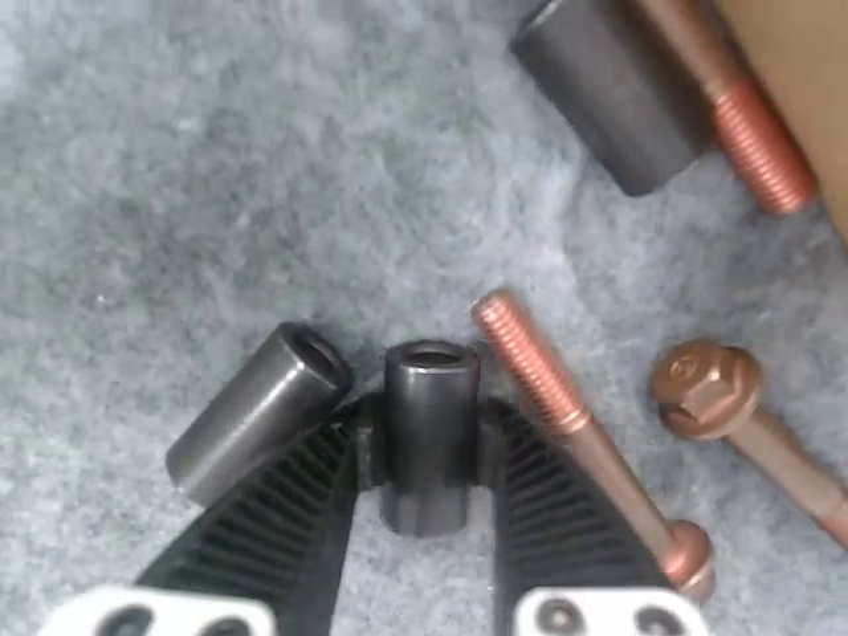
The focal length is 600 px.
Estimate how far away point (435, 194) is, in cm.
11.4
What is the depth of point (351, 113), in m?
0.110
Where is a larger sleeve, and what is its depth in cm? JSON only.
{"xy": [610, 86], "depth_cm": 9.6}
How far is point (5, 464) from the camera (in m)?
0.124
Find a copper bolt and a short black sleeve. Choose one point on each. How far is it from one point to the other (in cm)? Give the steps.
Copper bolt: pixel (583, 439), depth: about 12.1 cm
Short black sleeve: pixel (431, 404), depth: about 10.8 cm
Difference in the image plane: about 3.2 cm
Depth difference = 12.1 - 10.8 = 1.3 cm
Straight-line distance = sqrt(difference in the image plane^2 + depth difference^2) = sqrt(3.2^2 + 1.3^2) = 3.5 cm
